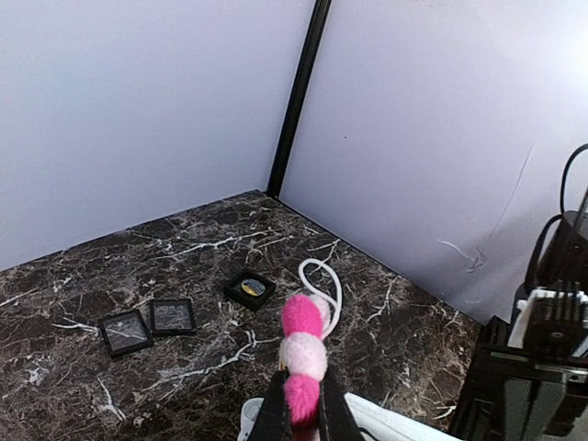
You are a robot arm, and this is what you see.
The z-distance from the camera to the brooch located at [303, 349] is 3.3 inches.
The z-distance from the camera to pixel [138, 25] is 16.9 inches.
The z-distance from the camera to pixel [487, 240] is 24.3 inches.
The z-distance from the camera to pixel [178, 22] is 19.0 inches.
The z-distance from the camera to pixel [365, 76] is 27.8 inches.
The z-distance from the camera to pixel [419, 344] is 20.8 inches.
